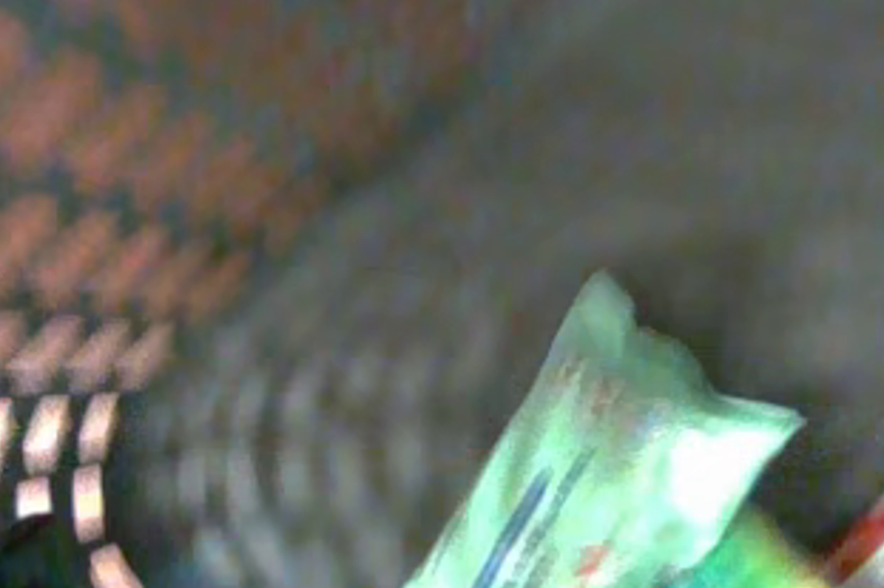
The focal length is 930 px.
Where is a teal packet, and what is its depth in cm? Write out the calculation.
Position in the image: (629, 458)
Opposite edges: (489, 456), (676, 571)
Span in the image = √((676 − 489)² + (571 − 456)²) = 220 px
True span ≈ 6.3 cm
Depth = focal length × true span / span in the image = 930 × 6.3 / 220 = 26.6 cm
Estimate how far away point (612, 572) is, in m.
0.259
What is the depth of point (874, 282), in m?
0.289
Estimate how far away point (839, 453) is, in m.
0.287
